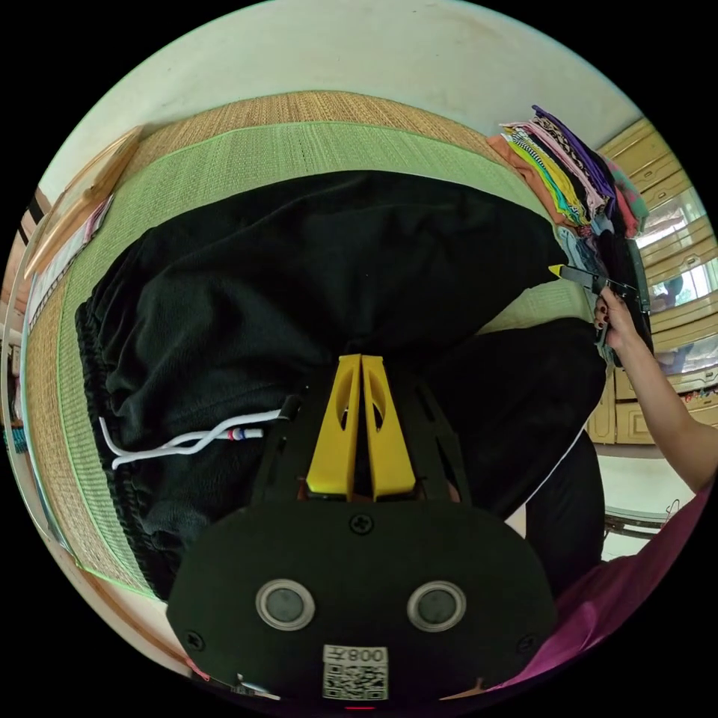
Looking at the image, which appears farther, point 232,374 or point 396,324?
point 396,324

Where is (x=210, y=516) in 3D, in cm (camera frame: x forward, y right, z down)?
(13.9, -14.5, 14.5)

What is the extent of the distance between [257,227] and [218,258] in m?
0.057

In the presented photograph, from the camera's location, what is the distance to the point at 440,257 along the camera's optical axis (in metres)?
0.256

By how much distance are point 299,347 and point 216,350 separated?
0.085 m

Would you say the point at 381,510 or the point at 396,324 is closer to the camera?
the point at 381,510

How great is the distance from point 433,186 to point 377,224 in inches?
6.92

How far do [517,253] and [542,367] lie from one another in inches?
9.46

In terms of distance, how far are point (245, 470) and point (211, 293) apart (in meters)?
0.173

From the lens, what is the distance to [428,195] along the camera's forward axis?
26.7 centimetres

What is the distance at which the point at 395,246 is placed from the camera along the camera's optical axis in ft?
0.782

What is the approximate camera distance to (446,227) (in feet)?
0.879

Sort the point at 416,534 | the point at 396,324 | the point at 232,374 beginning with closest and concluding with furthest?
the point at 416,534
the point at 232,374
the point at 396,324

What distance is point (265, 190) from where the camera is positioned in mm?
203

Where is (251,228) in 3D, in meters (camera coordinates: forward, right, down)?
(0.192, -0.126, -0.157)

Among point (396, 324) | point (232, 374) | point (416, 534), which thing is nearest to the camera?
point (416, 534)

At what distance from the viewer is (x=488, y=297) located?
28.0 centimetres

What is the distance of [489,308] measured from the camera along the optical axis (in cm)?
27.9

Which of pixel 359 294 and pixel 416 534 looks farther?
pixel 359 294

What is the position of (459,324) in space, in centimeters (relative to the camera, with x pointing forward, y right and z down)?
(25.0, 12.6, -5.3)

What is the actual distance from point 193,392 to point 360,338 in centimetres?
17.8

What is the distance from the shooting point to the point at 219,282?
173mm

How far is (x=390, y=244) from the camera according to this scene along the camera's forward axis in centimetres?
23.6
